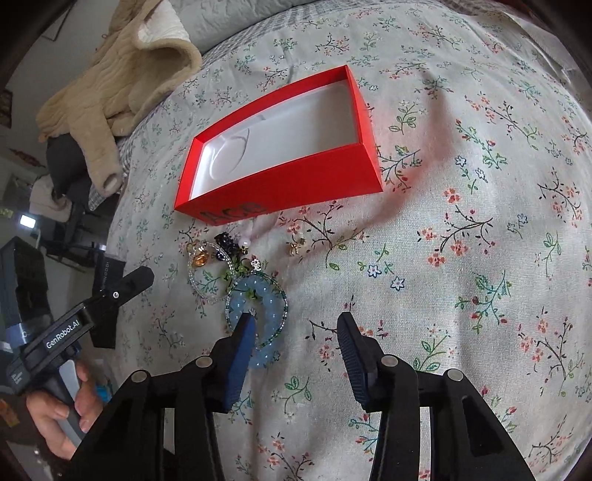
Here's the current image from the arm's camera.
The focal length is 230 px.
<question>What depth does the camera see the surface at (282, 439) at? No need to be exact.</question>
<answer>5in</answer>
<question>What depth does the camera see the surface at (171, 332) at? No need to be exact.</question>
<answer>9in</answer>
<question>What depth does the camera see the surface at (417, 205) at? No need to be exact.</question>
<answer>5in</answer>
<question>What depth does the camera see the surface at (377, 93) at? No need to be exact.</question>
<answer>7in</answer>
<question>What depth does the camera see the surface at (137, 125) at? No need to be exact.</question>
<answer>21in</answer>
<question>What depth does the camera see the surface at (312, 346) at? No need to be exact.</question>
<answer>6in</answer>
